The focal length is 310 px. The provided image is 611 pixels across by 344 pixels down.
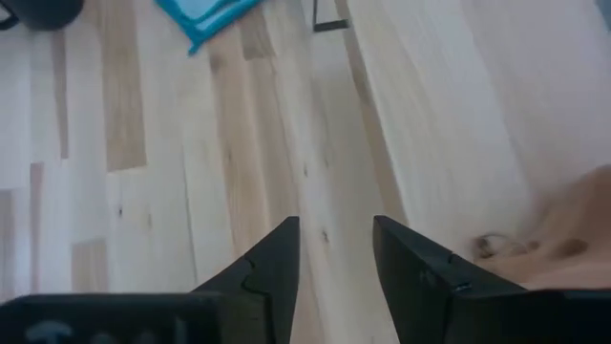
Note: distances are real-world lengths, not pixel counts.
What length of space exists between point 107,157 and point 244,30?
9.06 inches

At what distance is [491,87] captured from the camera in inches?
8.97

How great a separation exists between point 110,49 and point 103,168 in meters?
0.157

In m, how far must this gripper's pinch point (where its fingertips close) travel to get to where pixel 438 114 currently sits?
0.155

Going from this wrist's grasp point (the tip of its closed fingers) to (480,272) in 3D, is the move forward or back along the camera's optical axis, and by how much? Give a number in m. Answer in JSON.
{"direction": "back", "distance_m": 0.044}

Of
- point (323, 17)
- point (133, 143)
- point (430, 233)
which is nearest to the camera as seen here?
point (430, 233)

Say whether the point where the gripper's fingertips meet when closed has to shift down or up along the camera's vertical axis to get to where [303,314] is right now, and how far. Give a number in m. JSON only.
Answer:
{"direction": "down", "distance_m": 0.131}

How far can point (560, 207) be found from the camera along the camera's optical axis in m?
0.202

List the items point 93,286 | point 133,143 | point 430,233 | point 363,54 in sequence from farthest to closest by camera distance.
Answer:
point 133,143, point 93,286, point 363,54, point 430,233

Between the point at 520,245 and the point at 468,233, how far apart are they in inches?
1.28

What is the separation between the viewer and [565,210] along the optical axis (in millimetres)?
198

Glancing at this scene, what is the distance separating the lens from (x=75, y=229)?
1.120ft

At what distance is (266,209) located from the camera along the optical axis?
1.154 feet

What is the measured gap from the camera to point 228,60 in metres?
0.391

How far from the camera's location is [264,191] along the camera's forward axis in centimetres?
35.6

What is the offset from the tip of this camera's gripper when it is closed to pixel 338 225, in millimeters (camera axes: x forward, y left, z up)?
(240, -25, -40)

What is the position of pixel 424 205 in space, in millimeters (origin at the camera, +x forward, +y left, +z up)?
(209, -80, -22)

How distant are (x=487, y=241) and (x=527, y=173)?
58mm

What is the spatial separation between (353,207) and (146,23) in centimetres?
35.5

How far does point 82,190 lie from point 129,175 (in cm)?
5.4

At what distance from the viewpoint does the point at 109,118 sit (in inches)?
14.60

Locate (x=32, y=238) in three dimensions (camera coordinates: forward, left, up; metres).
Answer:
(0.338, 0.301, -0.071)

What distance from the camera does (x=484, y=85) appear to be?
22.8 cm

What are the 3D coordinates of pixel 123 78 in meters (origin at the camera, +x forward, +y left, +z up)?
(0.383, 0.227, 0.118)

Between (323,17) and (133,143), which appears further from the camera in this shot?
(323,17)

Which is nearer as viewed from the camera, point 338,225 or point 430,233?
point 430,233

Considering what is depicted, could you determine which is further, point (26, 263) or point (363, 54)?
point (26, 263)
